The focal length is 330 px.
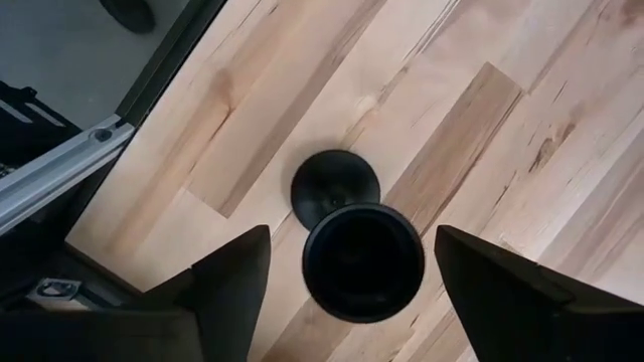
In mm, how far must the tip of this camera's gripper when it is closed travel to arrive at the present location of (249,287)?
41

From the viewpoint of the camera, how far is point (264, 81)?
0.248 metres

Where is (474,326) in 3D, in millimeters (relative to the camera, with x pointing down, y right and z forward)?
(38, 38, 84)

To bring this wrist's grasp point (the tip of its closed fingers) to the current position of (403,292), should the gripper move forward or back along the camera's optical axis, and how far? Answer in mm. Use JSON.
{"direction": "back", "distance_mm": 17}

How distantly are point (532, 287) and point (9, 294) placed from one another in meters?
0.298

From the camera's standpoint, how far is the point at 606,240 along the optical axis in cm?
26.2

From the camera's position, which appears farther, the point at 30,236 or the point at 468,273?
the point at 30,236

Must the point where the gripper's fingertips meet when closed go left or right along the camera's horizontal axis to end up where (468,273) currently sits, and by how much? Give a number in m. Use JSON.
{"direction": "right", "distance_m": 0.026}

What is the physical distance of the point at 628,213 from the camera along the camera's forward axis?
26.1 cm

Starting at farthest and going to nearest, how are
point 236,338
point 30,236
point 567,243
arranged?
1. point 567,243
2. point 30,236
3. point 236,338

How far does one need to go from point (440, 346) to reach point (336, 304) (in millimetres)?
222

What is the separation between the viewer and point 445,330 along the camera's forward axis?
0.265 metres

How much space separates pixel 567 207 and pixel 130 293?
35.3cm

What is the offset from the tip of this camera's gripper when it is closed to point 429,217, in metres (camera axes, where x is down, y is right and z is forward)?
(0.011, 0.069, 0.149)

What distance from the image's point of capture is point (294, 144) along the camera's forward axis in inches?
9.91

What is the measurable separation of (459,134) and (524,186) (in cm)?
6.8

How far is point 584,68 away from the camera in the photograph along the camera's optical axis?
0.825ft

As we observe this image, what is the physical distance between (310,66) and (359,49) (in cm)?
4.0

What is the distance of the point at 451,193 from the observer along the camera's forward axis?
0.843 feet

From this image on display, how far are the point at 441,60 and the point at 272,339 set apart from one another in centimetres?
25.7

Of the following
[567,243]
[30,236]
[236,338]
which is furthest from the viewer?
[567,243]

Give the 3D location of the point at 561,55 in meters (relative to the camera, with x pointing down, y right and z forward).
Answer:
(-0.097, 0.181, 0.250)

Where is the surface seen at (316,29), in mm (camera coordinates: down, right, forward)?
(-114, -9, 246)

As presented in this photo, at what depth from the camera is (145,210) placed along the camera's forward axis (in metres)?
0.253

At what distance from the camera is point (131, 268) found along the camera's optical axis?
10.08 inches

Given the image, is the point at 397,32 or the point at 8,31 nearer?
the point at 397,32
